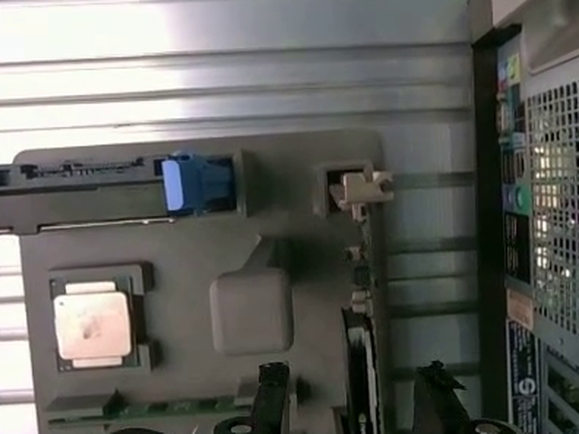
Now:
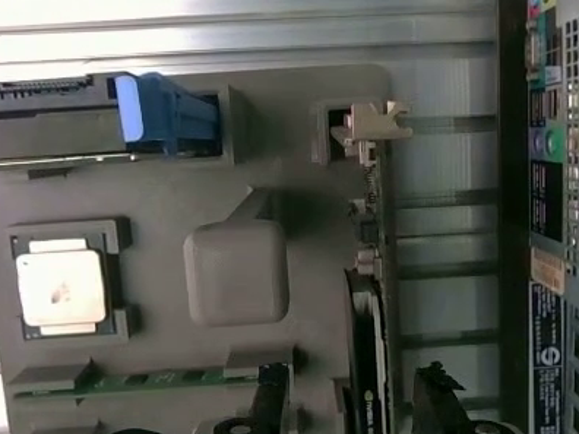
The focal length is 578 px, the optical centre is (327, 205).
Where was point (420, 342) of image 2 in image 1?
[410, 375]
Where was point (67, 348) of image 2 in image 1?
[96, 379]
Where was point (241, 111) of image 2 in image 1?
[251, 170]
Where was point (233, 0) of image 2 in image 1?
[244, 74]
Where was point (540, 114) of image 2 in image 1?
[510, 173]
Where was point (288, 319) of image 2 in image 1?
[293, 351]
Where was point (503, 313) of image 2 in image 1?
[484, 347]
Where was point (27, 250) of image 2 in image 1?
[63, 292]
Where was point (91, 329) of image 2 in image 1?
[118, 362]
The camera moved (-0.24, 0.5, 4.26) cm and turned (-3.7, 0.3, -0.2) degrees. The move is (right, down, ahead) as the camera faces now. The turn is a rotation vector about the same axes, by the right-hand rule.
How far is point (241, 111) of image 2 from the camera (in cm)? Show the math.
Match in image 1: (251, 170)
Lens distortion: small
Without the rotation = (251, 170) rotated by (3.7, -0.3, 0.2) degrees = (248, 132)
Shift in y = 132 - 111 = 21 px
Pixels from centre = 132 - 205 = -73 px
Depth = (focal length × move down - pixels from centre × move ahead) / shift = (578 × 0.5 - (-73) × 4.26) / 21 = (289 - (-310.98)) / 21 = 599.98 / 21 = 28.6 cm
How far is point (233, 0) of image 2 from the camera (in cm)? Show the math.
Match in image 1: (244, 74)
Lens distortion: small
Without the rotation = (244, 74) rotated by (3.7, -0.3, 0.2) degrees = (240, 34)
Shift in y = 34 - 0 = 34 px
Pixels from centre = 34 - 205 = -171 px
Depth = (focal length × move down - pixels from centre × move ahead) / shift = (578 × 0.5 - (-171) × 4.26) / 34 = (289 - (-728.46)) / 34 = 1017.46 / 34 = 29.9 cm
